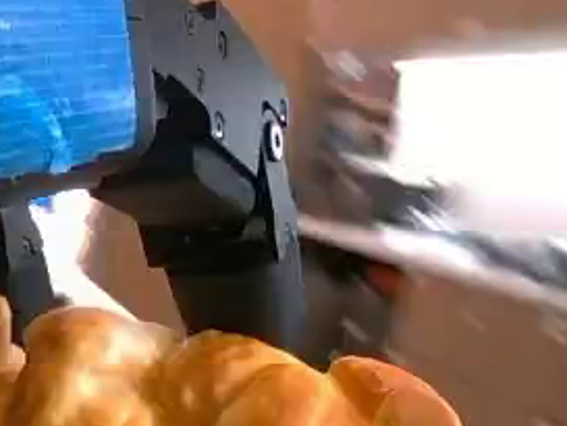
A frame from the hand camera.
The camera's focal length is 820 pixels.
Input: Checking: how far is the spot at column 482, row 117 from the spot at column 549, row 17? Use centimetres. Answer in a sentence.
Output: Going straight from the spot at column 482, row 117 to the spot at column 549, row 17 covers 49 cm.
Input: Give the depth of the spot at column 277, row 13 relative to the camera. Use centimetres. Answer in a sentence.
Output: The estimated depth of the spot at column 277, row 13 from the camera is 349 cm.
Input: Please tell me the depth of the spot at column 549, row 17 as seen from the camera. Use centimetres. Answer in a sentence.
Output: Judging by eye, the spot at column 549, row 17 is 251 cm from the camera.
